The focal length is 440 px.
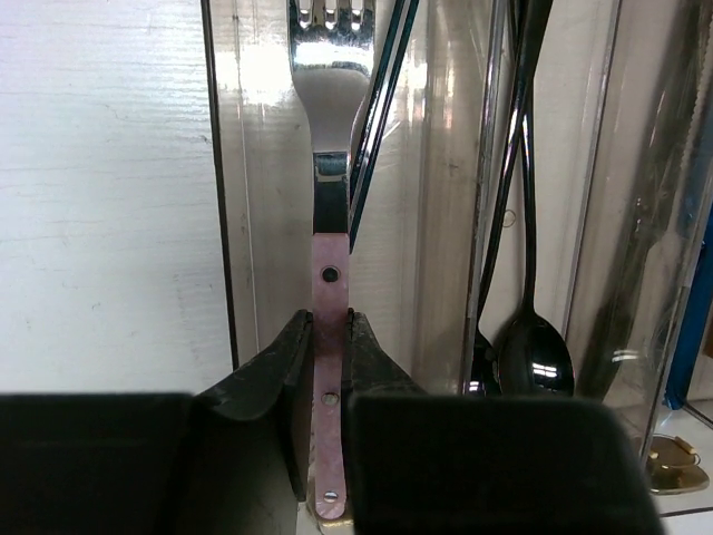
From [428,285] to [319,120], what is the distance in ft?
0.334

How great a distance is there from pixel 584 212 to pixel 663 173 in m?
0.041

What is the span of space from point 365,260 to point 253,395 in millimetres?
125

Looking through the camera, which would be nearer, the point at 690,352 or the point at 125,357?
the point at 125,357

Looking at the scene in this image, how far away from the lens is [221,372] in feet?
0.677

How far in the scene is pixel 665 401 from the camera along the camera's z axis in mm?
243

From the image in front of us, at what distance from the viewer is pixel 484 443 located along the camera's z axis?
0.103 ft

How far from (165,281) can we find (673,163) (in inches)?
9.36

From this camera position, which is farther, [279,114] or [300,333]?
[279,114]

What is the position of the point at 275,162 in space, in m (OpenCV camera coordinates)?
(-0.030, -0.045, 0.180)

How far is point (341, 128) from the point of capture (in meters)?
0.131

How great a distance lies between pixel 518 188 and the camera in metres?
0.196

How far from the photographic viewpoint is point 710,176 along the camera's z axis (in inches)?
8.11

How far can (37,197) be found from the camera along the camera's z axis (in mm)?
173

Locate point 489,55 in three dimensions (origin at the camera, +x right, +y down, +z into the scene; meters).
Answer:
(0.058, -0.089, 0.177)

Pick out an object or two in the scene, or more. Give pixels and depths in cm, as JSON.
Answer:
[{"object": "silver fork", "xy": [330, 279], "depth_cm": 13.5}, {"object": "small yellow label", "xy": [685, 447], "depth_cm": 21.2}, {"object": "blue knife", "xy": [697, 323], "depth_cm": 22.6}]

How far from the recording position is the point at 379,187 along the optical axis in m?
0.189

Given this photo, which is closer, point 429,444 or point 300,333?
point 429,444
